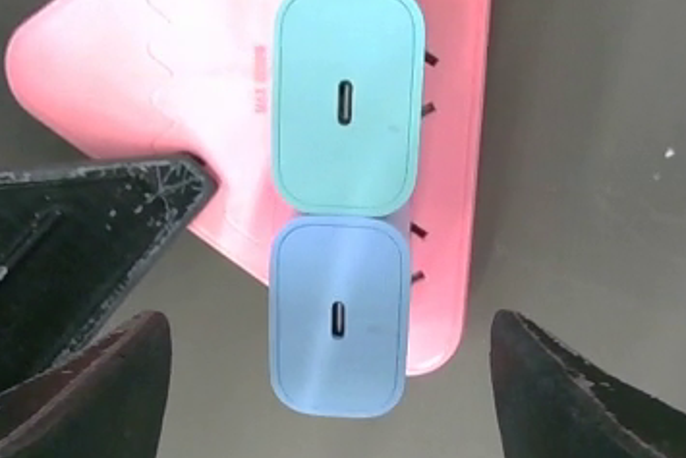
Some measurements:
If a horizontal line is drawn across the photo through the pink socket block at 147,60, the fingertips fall below it.
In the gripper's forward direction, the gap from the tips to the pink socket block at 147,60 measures 6.5cm.
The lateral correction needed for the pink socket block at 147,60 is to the left.
